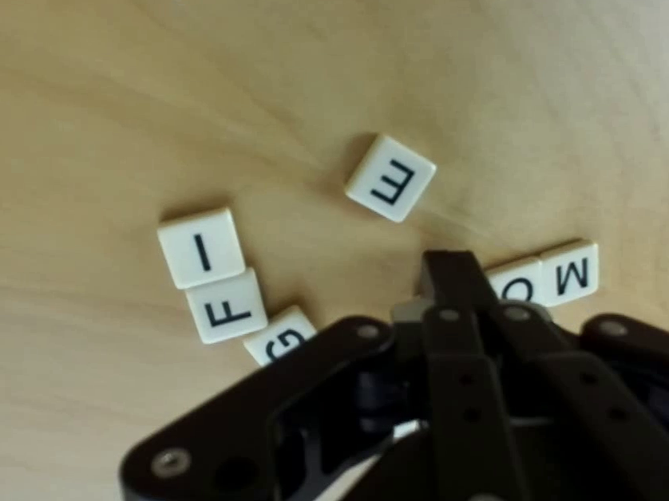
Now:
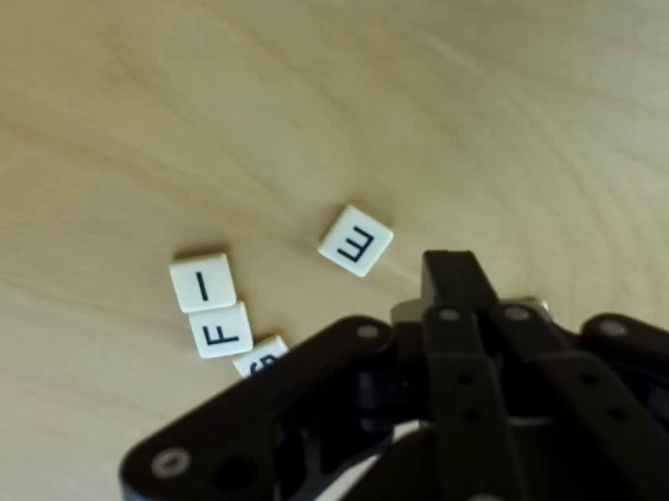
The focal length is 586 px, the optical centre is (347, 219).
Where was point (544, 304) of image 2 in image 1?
[597, 236]
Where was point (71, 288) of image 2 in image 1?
[24, 272]
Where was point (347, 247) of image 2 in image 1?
[383, 187]
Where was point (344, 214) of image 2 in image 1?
[377, 146]
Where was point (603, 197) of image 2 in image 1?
[662, 106]
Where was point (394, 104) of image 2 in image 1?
out of view
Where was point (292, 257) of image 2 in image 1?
[314, 205]
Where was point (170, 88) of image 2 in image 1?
out of view
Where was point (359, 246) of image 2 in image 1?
[397, 185]
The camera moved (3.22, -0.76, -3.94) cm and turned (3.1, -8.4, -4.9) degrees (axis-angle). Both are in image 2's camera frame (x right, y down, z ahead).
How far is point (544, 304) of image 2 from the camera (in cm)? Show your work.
Same point in image 1: (597, 236)
Lens distortion: small
With the camera's turn undone = (597, 236) rotated by (-3.1, 8.4, 4.9) degrees = (703, 297)
Parallax in x = 703 - 544 = 159 px
Pixels from centre = 703 - 347 = 356 px
Depth = (focal length · move right - pixels from centre · move ahead) / parallax = (586 · 3.22 - 356 · (-3.94)) / 159 = (1886.92 - (-1402.64)) / 159 = 3289.56 / 159 = 20.7 cm
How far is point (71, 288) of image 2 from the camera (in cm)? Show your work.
Same point in image 1: (24, 272)
Lens distortion: small
With the camera's turn undone = (24, 272) rotated by (-3.1, 8.4, 4.9) degrees = (123, 277)
Parallax in x = 123 - 71 = 52 px
Pixels from centre = 123 - 347 = -224 px
Depth = (focal length · move right - pixels from centre · move ahead) / parallax = (586 · 3.22 - (-224) · (-3.94)) / 52 = (1886.92 - 882.56) / 52 = 1004.36 / 52 = 19.3 cm
